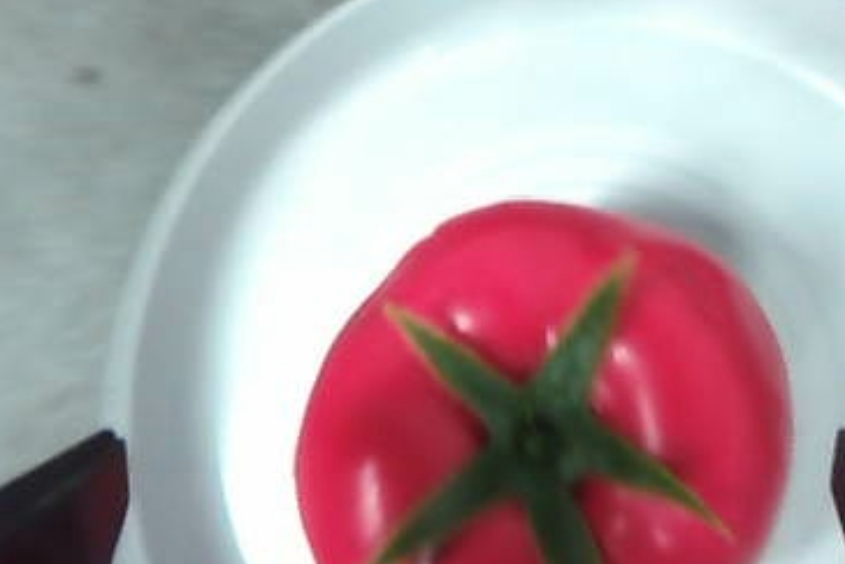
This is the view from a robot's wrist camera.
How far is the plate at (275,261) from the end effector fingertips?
117 mm.
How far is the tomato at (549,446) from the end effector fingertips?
26 mm.
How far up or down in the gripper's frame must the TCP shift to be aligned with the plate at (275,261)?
21 mm down.
